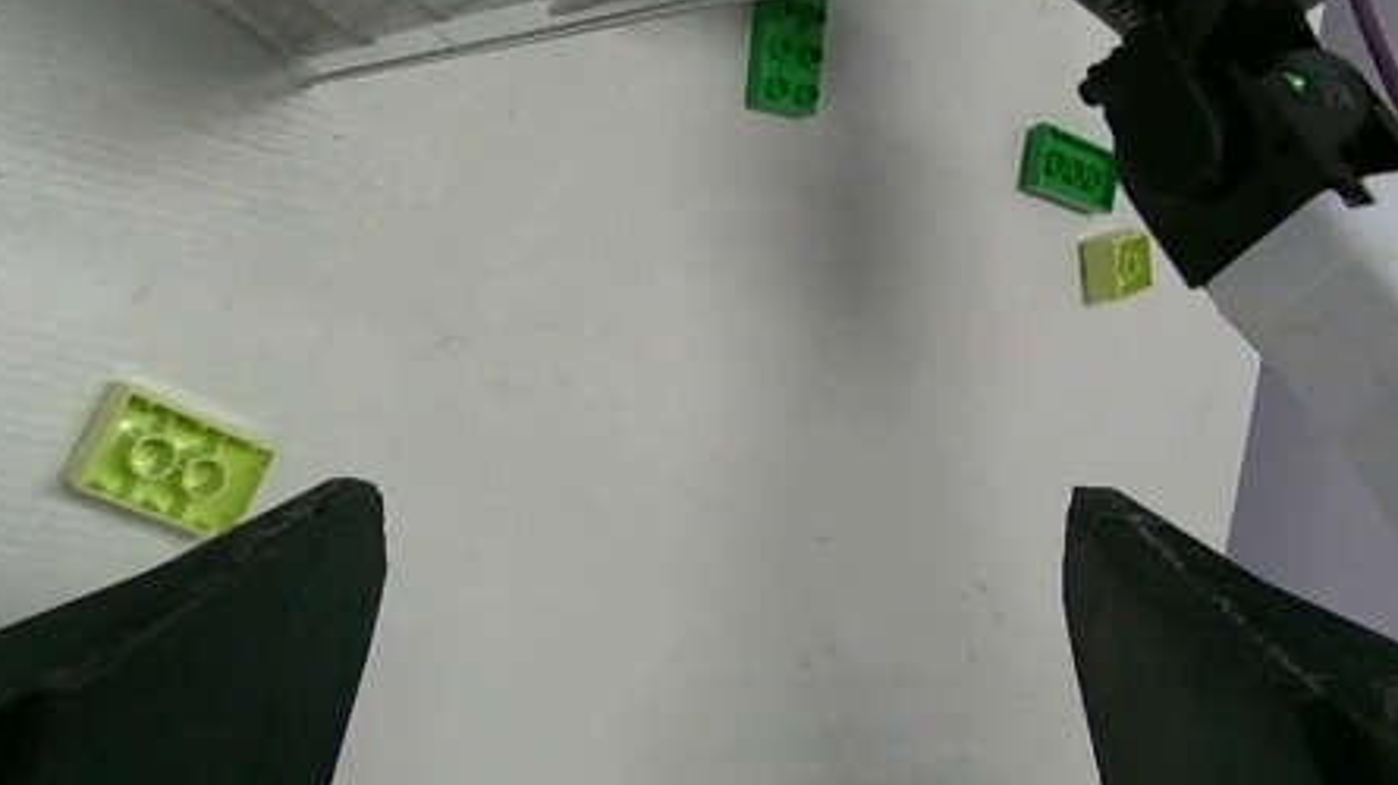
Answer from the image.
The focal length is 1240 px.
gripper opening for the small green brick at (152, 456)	33 millimeters.
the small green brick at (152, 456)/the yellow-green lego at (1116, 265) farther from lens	The yellow-green lego.
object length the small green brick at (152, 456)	50 millimeters.
